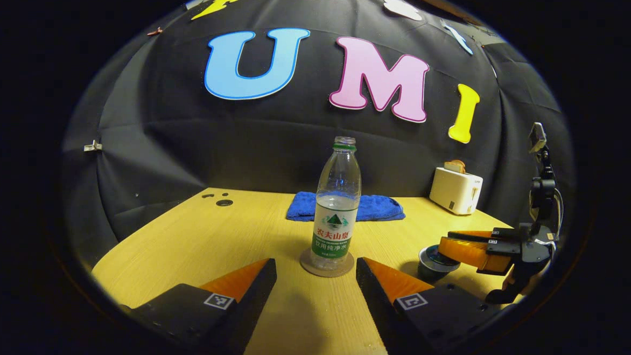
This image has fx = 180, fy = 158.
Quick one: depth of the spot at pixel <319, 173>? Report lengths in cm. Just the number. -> 57.8
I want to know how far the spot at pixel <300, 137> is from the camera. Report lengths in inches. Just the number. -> 20.6
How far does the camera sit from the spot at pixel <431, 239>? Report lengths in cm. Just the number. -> 33.0
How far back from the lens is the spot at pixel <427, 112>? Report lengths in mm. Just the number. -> 498
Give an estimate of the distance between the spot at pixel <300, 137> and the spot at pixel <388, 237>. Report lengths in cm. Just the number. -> 40.3
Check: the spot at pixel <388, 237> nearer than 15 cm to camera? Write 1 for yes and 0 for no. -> 0
